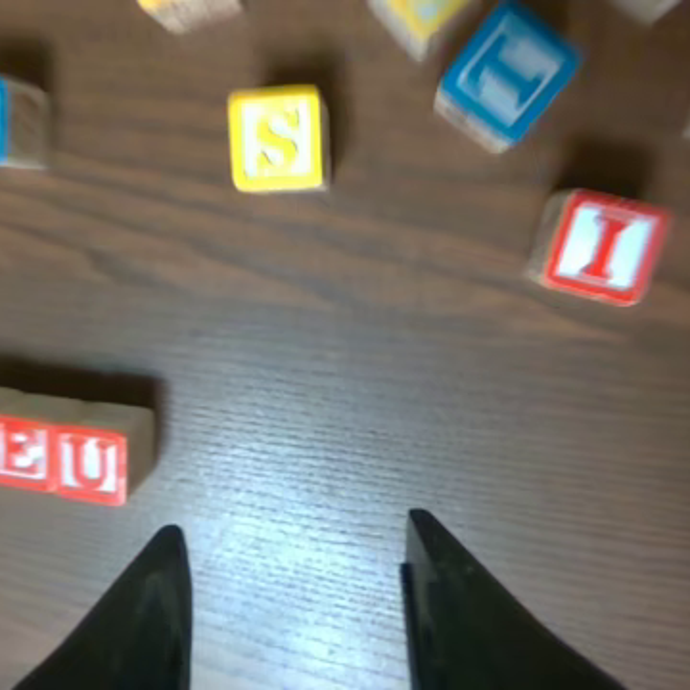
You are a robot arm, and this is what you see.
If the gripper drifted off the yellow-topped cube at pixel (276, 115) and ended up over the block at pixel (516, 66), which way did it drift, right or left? Right
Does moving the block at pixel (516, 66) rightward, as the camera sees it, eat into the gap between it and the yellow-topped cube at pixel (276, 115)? No
